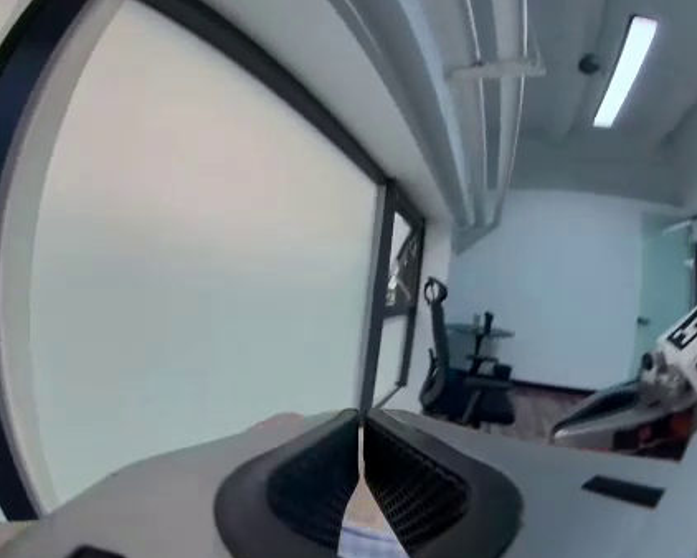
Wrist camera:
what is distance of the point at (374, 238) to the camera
Maybe 1.629 meters.
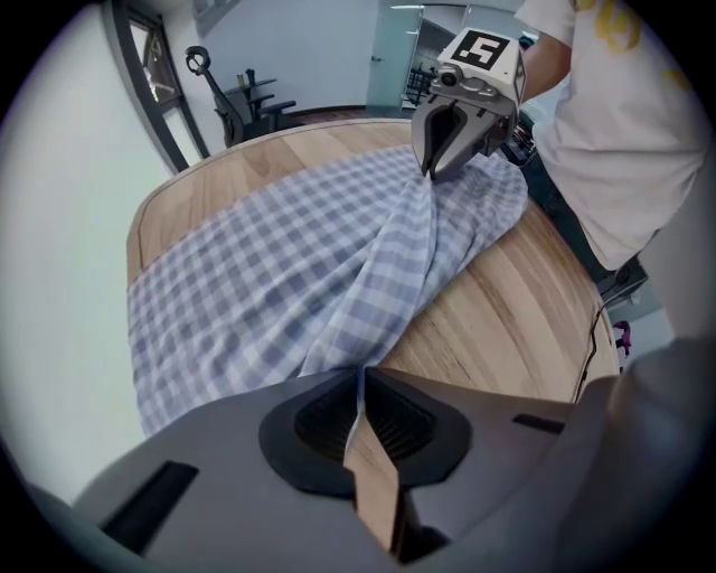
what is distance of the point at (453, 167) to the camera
Maybe 0.145 meters.
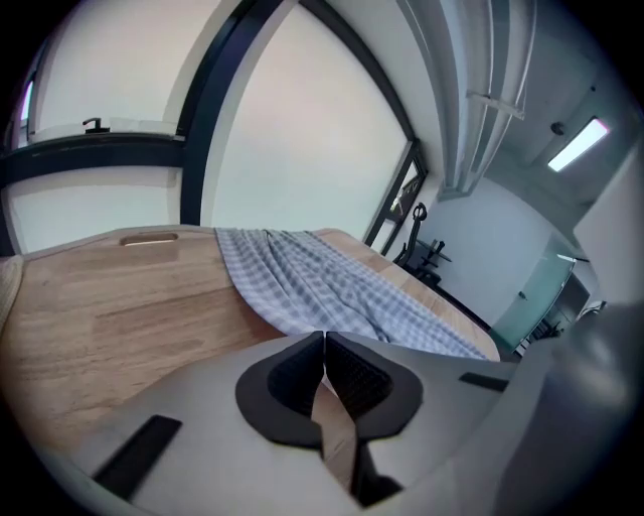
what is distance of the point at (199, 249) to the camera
Maybe 0.231 meters.
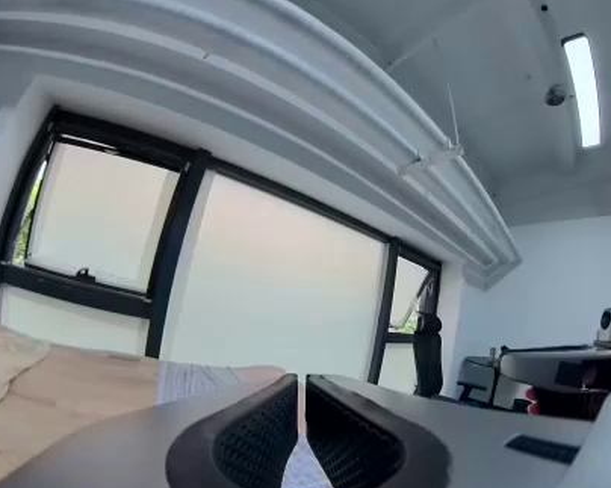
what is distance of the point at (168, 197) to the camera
Maybe 1.172 meters.
